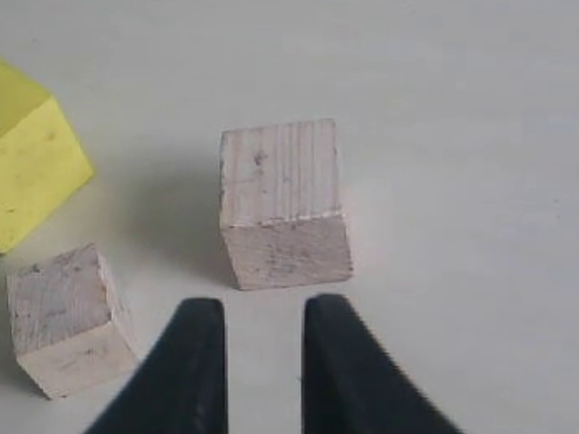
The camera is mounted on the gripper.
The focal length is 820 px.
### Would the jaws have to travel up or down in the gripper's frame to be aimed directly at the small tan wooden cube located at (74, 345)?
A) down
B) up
A) down

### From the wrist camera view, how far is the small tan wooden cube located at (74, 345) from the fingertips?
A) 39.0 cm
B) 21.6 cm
B) 21.6 cm

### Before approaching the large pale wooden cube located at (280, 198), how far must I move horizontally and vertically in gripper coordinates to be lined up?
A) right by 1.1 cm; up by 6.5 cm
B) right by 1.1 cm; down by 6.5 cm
B) right by 1.1 cm; down by 6.5 cm

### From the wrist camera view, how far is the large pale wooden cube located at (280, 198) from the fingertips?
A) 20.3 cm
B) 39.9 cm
A) 20.3 cm

